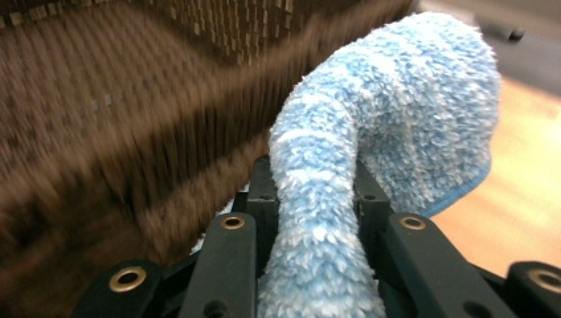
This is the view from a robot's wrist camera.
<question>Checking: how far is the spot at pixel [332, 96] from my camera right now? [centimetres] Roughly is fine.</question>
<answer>9</answer>
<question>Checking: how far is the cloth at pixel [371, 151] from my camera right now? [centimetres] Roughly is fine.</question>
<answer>11</answer>
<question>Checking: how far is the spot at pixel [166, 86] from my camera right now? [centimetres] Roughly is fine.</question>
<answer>26</answer>
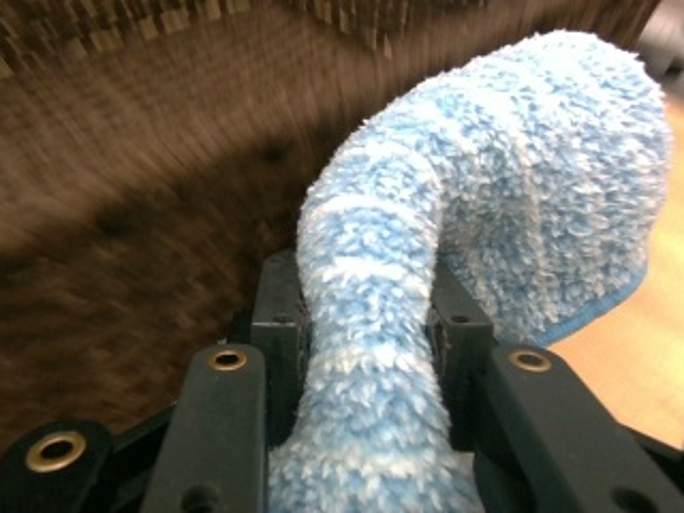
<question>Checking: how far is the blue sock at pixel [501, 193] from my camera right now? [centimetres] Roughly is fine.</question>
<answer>10</answer>
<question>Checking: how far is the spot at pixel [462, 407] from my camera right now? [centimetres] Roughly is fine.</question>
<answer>8</answer>
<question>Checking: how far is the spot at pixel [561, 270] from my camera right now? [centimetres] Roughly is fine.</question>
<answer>12</answer>
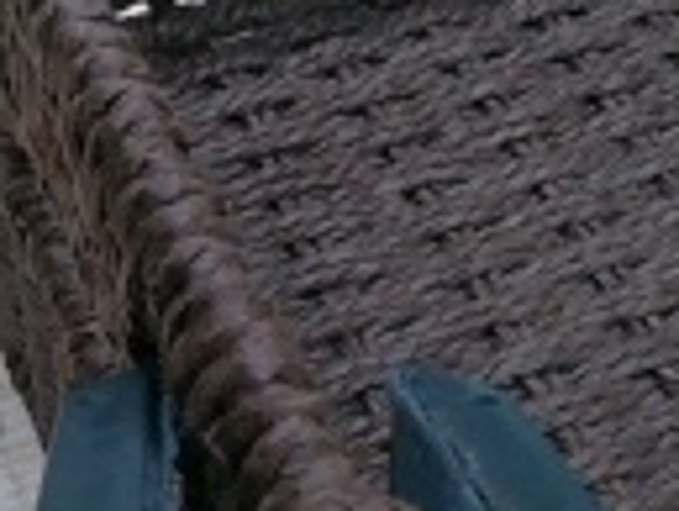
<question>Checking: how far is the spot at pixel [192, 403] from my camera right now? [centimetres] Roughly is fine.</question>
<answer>9</answer>
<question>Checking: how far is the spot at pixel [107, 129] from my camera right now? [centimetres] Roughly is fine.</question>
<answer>10</answer>
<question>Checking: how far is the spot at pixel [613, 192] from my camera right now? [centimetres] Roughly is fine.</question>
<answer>25</answer>
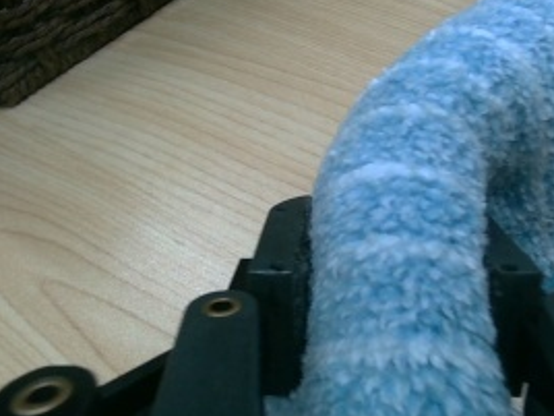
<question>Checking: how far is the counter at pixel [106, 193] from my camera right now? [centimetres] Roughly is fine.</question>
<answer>18</answer>
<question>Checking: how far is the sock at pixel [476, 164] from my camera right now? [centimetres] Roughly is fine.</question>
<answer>8</answer>
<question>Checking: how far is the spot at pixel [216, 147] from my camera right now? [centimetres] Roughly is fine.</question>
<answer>18</answer>
